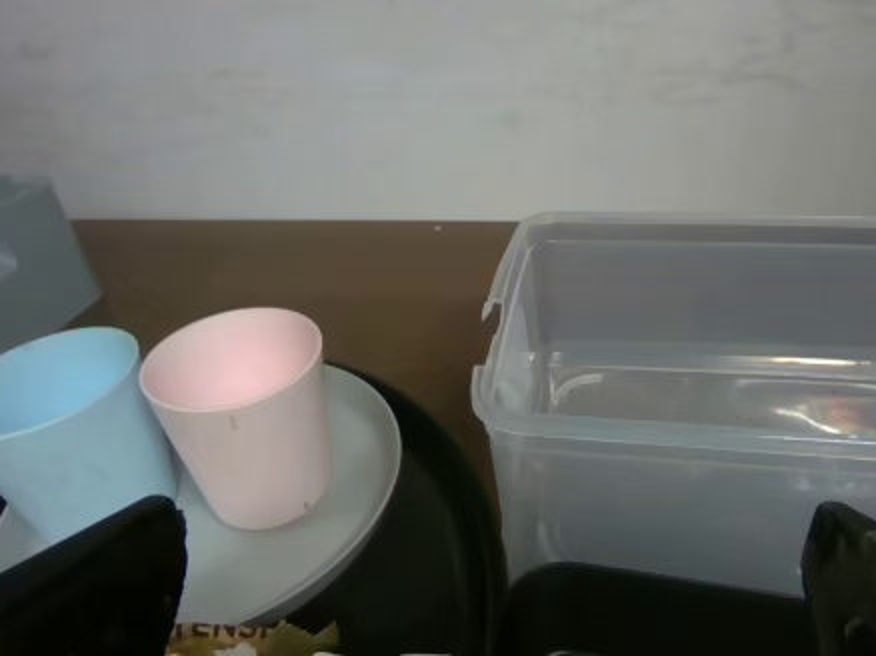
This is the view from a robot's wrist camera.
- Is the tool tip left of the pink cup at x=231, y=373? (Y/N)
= N
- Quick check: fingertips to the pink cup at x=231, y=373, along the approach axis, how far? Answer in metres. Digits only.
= 0.174
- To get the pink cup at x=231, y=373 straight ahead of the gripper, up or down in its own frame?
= down
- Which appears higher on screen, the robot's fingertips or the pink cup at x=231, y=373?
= the pink cup at x=231, y=373
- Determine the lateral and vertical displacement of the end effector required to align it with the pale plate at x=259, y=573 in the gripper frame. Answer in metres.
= left by 0.103; down by 0.160
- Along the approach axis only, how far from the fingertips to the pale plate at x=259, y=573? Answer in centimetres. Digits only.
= 13.7
